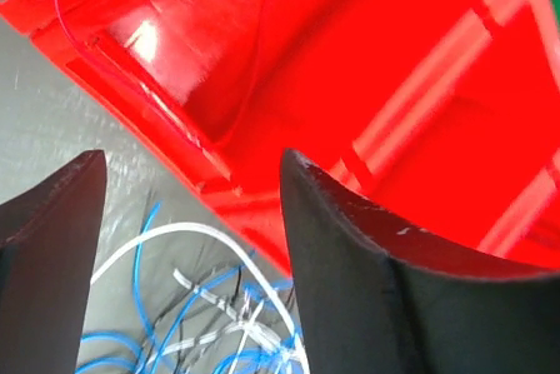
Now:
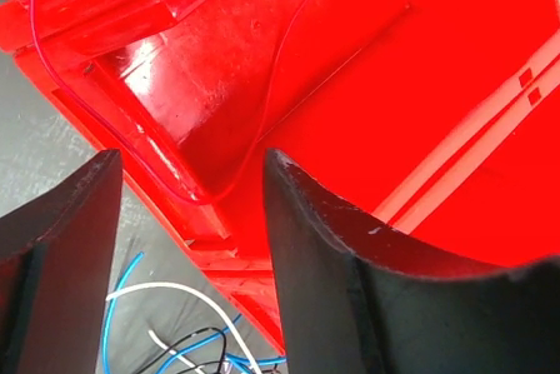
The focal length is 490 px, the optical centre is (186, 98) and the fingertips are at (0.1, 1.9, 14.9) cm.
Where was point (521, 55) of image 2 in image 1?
out of view
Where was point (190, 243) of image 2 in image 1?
[200, 188]
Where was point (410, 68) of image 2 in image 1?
[383, 13]
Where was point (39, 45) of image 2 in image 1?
[63, 23]
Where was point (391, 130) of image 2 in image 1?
[368, 71]
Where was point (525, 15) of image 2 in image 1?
out of view
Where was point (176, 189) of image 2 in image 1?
[183, 141]
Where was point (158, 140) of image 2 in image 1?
[163, 100]
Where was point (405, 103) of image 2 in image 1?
[380, 45]
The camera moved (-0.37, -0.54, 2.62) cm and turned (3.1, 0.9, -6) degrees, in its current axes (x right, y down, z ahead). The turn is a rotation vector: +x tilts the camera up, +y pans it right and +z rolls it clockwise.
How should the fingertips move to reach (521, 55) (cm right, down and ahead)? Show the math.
Match in image 1: out of view, so can't triangulate
Depth by eye ≈ 19.2 cm
Right of the camera ≈ 13.3 cm
Down from the camera ≈ -1.7 cm
From the fingertips = (right, down, depth) - fingertips = (13.3, -1.7, 19.2) - (0.1, 1.9, 14.9) = (13.2, -3.6, 4.3) cm
Between the fingers? no
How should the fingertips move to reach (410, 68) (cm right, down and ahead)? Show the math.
Match in image 1: (383, 13)
Lens distortion: small
Corrected for the turn = (383, 13) rotated by (-3.1, -0.9, 6) degrees = (379, 61)
Shift in x = 379 - 410 = -31 px
Pixels from centre = 379 - 186 = 193 px
Depth = (focal length * move right - pixels from centre * move ahead) / shift = (490 * (-0.37) - 193 * 2.62) / (-31) = (-181.3 - 505.66) / (-31) = -686.96 / (-31) = 22.2 cm
Right of the camera = (x - centre x) * depth / focal length = (410 - 186) * 22.2 / 490 = 10.1 cm
Down from the camera = (y - centre y) * depth / focal length = (68 - 98) * 22.2 / 490 = -1.4 cm
From the fingertips = (right, down, depth) - fingertips = (10.1, -1.4, 22.2) - (0.1, 1.9, 14.9) = (10.0, -3.3, 7.3) cm
Between the fingers? no
